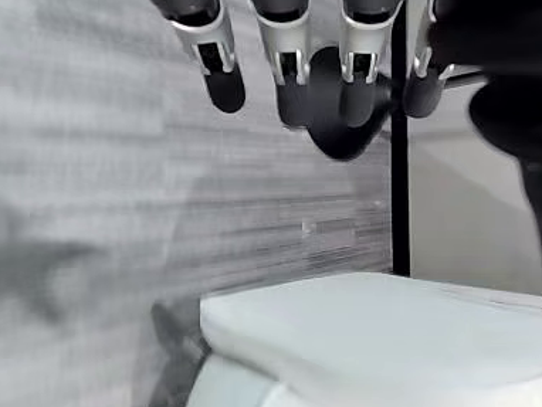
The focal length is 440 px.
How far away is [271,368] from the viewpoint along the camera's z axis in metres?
0.45

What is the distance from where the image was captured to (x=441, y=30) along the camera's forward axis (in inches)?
2.65

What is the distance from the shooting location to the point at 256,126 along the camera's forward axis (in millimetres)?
813

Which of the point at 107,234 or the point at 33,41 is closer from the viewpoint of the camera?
the point at 33,41

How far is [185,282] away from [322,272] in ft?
1.05

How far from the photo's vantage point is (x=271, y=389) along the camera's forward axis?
0.44m

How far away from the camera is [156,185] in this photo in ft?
2.29

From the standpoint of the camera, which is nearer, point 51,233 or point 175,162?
point 51,233

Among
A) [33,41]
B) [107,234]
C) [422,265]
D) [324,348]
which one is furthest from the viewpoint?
[422,265]

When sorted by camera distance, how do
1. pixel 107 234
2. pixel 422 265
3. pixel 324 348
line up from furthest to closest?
pixel 422 265
pixel 107 234
pixel 324 348

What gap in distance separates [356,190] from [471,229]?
0.26m

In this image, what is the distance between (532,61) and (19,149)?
63.6 cm

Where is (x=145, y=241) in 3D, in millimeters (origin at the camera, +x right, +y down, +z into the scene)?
(-186, 56, 692)

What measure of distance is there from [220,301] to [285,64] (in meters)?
0.43

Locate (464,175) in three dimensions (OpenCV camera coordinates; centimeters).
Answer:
(42.3, -6.2, 93.5)

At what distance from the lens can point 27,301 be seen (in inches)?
23.71

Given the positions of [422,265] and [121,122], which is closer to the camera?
[121,122]

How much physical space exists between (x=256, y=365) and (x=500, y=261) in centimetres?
64.8

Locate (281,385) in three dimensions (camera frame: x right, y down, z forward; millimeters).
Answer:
(11, 174, 438)

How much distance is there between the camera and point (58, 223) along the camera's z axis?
618mm

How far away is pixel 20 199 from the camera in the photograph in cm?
59.1

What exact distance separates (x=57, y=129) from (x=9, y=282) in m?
0.20

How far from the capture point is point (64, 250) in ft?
2.05
